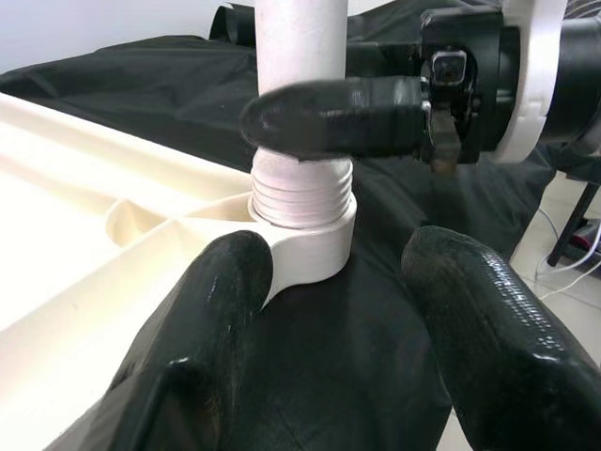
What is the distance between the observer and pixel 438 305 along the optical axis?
75 millimetres

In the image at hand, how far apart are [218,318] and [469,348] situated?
0.043 meters

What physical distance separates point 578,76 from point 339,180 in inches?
3.94

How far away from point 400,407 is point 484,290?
0.371ft

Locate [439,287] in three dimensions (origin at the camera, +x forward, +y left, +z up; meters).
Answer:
(0.076, -0.028, -0.012)

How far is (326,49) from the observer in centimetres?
13.5

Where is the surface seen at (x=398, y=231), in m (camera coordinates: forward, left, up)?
(0.245, -0.063, -0.004)

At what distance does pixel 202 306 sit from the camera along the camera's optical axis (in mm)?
63

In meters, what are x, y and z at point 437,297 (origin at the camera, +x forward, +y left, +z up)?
(0.076, -0.027, -0.014)

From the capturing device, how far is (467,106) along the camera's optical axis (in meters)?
0.127

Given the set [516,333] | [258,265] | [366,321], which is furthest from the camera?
[366,321]

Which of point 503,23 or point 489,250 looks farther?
point 503,23

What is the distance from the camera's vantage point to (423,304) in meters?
0.084

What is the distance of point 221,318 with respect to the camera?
0.207 ft

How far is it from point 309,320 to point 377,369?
4.0cm

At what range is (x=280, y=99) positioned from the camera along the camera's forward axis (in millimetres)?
128

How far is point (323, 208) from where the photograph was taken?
18.8 centimetres

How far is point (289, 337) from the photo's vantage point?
18.1 cm

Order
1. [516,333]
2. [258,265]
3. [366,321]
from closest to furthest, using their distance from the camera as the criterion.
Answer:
[516,333]
[258,265]
[366,321]

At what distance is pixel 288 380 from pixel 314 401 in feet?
0.048

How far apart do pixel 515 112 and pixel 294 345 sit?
13.2 cm

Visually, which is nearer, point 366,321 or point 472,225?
point 366,321

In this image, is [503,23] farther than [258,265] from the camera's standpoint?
Yes
